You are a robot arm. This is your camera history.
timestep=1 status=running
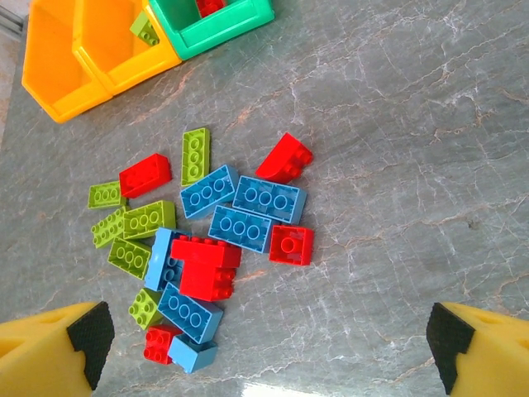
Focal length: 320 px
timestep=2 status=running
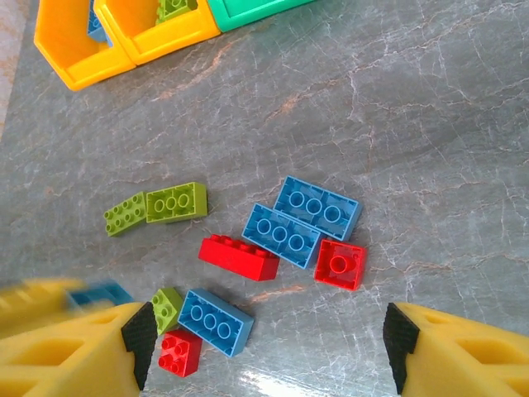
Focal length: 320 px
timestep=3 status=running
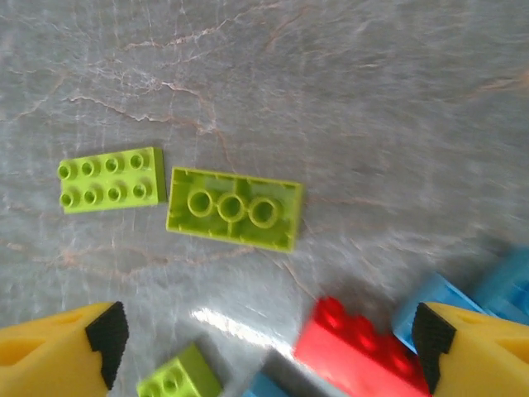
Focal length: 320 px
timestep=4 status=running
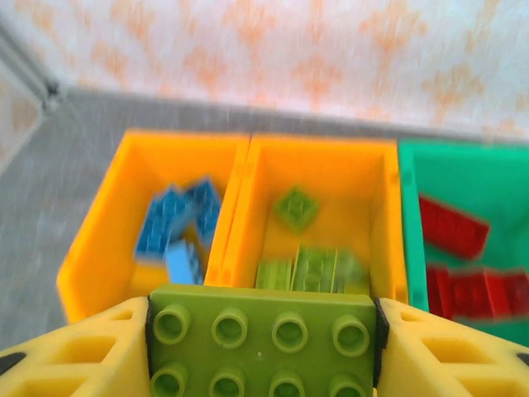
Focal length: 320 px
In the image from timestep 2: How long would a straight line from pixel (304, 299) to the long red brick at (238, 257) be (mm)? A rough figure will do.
Somewhere around 66 millimeters.
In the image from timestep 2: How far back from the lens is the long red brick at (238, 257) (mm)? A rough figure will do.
Estimated at 268 millimeters.
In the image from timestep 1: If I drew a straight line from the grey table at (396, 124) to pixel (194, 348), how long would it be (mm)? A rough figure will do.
It's about 270 millimeters.
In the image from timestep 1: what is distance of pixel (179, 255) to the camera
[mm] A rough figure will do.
The camera is 320 millimeters from pixel (179, 255).
